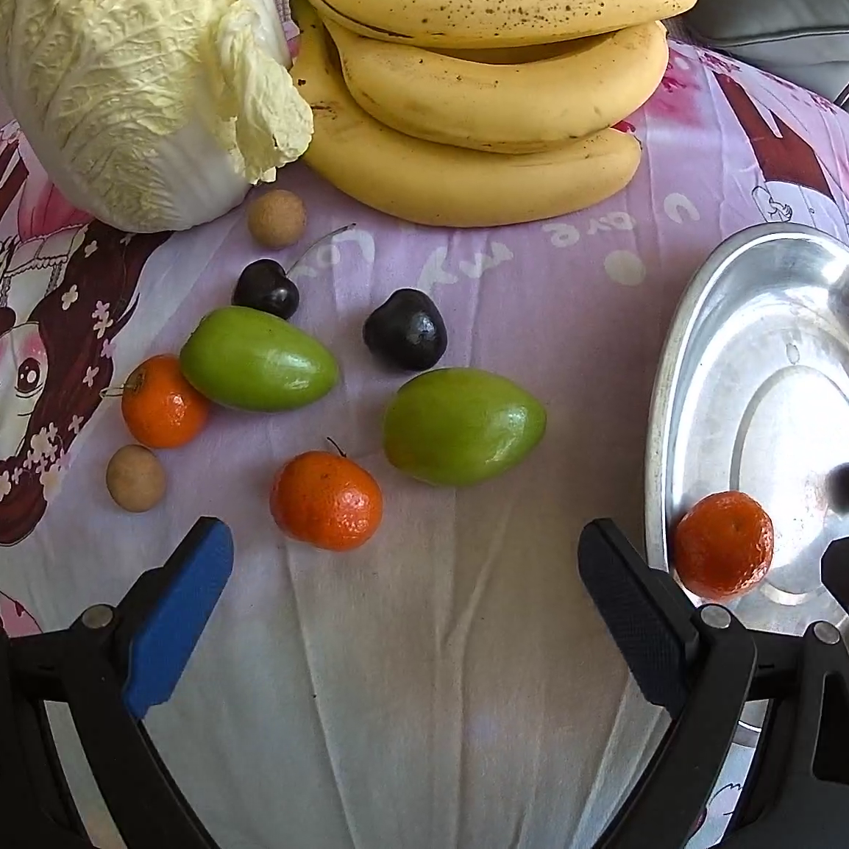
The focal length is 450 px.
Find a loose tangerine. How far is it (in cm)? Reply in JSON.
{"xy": [327, 499], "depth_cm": 14.7}
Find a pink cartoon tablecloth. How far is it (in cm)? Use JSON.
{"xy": [442, 664], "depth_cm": 14.8}
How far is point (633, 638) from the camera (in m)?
0.074
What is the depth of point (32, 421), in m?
0.183
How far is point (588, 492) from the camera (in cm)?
16.1
